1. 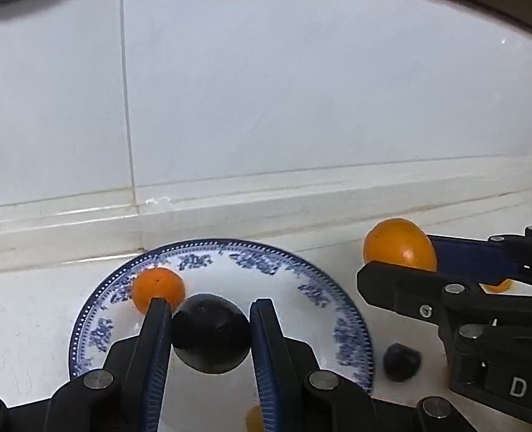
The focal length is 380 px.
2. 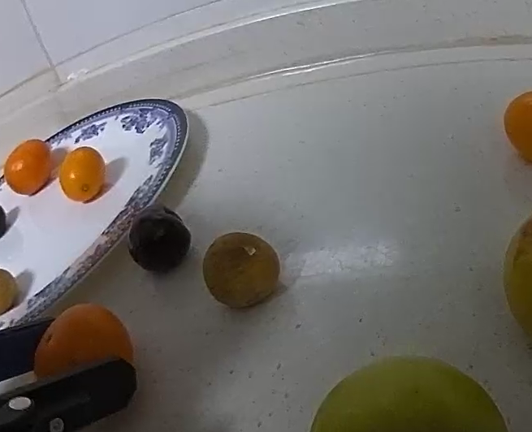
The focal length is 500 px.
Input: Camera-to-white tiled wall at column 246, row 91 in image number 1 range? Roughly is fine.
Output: The depth is 12 inches.
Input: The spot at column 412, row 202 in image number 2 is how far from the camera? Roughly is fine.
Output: Close to 8 inches.
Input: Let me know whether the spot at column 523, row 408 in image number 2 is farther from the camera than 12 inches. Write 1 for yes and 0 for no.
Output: 0
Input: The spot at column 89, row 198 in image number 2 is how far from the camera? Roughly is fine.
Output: I'd estimate 12 inches.
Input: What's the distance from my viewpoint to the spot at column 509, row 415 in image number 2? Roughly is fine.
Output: Close to 5 inches.
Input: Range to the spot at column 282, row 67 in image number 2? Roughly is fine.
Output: The spot at column 282, row 67 in image number 2 sits about 14 inches away.
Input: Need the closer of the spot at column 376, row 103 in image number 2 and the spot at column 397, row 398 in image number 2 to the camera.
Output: The spot at column 397, row 398 in image number 2, it seems.
